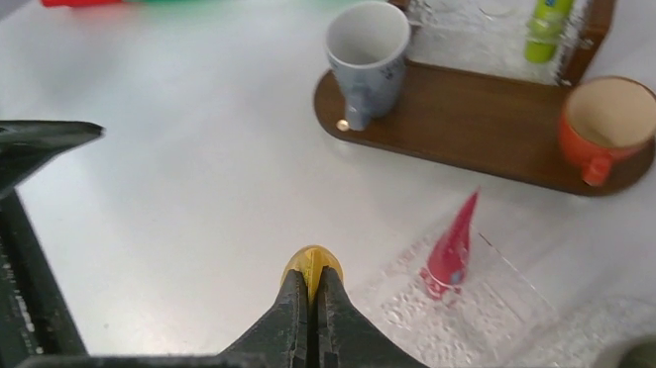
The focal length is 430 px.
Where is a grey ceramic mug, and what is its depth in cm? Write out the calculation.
Location: (369, 32)
Opposite edges: (333, 73), (405, 54)
Size in pixels = sqrt((405 - 333)^2 + (73 - 54)^2) = 74 px
Real size: about 5.9 cm
Distance = focal length * real size / size in pixels = 430 * 5.9 / 74 = 34.3 cm
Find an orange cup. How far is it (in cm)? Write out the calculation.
Location: (610, 114)
Opposite edges: (576, 87), (634, 155)
Size in pixels = sqrt((634 - 576)^2 + (155 - 87)^2) = 89 px
Real size: about 6.6 cm
Distance = focal length * real size / size in pixels = 430 * 6.6 / 89 = 31.9 cm
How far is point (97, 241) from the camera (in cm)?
45.5
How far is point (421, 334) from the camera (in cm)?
36.1
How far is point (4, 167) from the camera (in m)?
0.20
